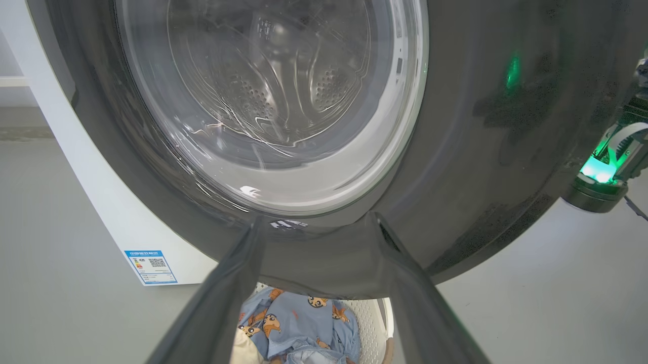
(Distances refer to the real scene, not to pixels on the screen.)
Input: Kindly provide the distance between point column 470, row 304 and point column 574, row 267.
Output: 15.0 inches
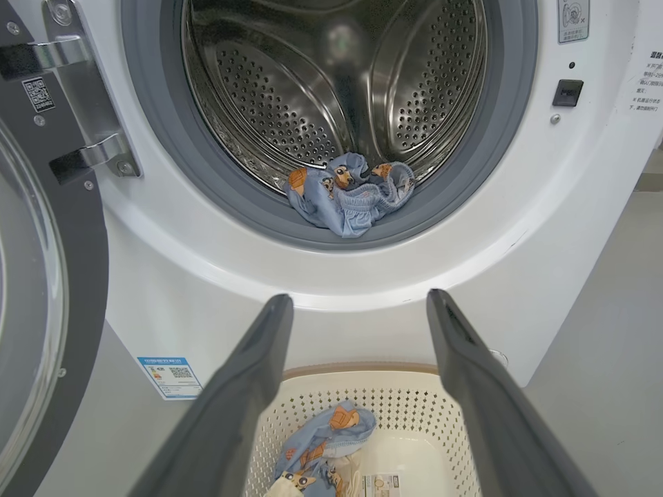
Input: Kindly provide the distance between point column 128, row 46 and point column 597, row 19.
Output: 13.9 inches
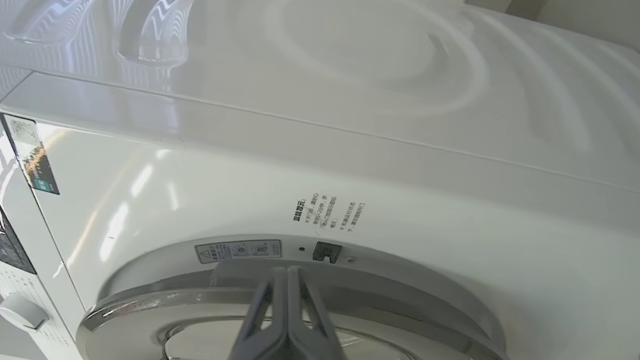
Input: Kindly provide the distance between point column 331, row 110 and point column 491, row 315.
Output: 8.4 inches
